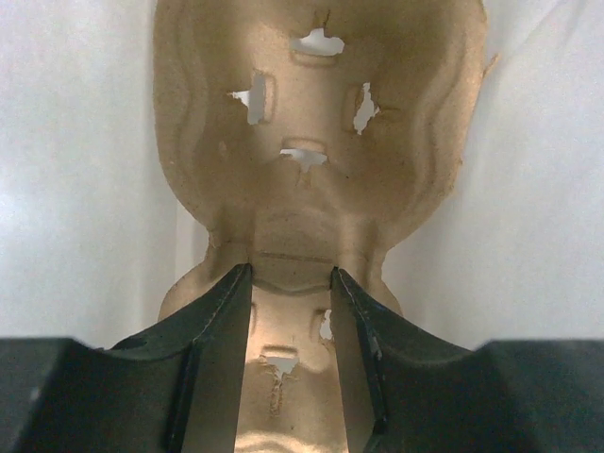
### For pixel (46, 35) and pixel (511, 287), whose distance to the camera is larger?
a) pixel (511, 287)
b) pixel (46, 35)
a

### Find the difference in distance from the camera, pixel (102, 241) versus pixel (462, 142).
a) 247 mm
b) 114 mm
b

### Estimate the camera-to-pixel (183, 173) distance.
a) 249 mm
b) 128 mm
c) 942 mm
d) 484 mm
b

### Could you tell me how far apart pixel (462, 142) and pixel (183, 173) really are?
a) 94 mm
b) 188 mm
a

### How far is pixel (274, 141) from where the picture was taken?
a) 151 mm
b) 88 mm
a

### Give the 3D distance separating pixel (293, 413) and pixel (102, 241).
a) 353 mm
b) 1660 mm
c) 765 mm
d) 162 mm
d

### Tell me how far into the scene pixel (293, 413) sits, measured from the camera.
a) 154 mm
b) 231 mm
a

